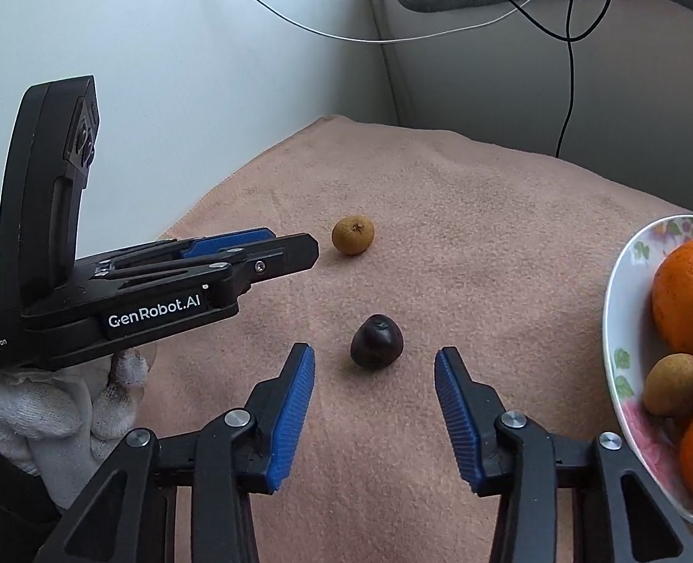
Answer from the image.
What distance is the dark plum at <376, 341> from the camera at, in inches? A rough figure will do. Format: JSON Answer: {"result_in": 6}
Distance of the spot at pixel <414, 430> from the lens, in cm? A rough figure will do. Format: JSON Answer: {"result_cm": 14}
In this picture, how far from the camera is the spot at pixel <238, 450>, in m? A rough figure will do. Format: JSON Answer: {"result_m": 0.07}
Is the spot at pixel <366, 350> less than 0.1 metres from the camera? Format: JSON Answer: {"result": false}
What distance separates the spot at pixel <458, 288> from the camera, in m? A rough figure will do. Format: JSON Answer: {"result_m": 0.18}
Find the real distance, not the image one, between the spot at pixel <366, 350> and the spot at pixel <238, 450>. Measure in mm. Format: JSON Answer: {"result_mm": 94}
